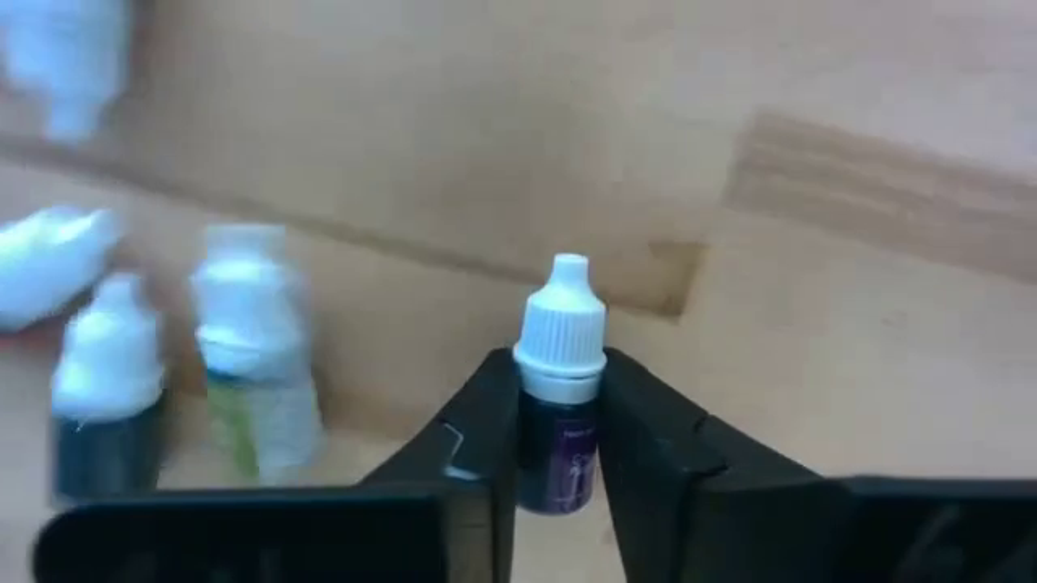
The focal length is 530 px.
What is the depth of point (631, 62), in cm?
9.7
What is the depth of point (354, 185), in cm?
10.5
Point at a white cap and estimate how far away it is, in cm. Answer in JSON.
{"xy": [109, 366], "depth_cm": 10.2}
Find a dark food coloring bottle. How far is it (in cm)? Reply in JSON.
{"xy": [559, 355], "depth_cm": 9.3}
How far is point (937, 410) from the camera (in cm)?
11.3
